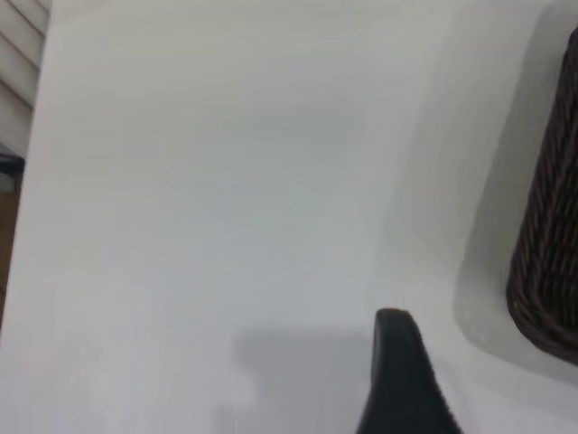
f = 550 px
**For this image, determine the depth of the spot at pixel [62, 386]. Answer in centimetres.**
42.8 cm

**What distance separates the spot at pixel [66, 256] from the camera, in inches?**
17.9 in

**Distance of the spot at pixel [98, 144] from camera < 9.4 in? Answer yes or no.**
no

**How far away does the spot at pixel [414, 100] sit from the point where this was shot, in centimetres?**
45.7 cm

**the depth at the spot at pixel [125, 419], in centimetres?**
41.8 cm

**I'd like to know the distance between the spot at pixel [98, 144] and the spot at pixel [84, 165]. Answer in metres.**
0.022 m

